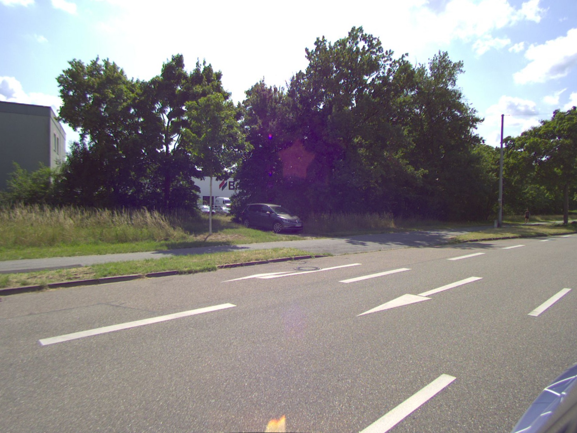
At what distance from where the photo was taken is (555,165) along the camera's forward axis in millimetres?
37978

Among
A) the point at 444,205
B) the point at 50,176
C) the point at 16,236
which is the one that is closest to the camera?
the point at 16,236

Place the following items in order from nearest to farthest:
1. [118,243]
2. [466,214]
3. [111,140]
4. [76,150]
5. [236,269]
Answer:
[236,269] → [118,243] → [76,150] → [111,140] → [466,214]

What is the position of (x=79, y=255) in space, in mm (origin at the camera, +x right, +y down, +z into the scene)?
(-6364, 1144, 10571)

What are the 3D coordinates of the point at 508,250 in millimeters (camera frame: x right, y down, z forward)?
(8933, 1315, 15119)

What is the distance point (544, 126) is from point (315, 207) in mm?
28771

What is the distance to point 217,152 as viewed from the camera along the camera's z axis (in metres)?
16.5

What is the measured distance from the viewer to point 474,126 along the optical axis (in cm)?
3786

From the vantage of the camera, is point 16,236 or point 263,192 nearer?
point 16,236

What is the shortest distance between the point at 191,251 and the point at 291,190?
52.3 feet

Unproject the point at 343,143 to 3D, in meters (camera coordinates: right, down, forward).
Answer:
(4.26, -5.42, 27.89)

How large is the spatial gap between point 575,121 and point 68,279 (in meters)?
42.9

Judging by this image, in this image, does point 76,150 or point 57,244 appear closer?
point 57,244

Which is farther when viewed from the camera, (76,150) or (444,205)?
(444,205)

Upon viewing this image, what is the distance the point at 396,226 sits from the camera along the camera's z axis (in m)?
27.4

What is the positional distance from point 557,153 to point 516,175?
13144mm

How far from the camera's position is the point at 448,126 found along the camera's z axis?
130 feet

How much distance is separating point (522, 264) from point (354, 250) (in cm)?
553

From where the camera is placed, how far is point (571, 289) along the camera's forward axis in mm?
7401

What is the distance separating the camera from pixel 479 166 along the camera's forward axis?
3767 centimetres

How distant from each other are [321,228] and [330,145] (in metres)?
8.20

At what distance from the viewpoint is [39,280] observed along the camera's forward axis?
704 centimetres

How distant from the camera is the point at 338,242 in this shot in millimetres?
16721
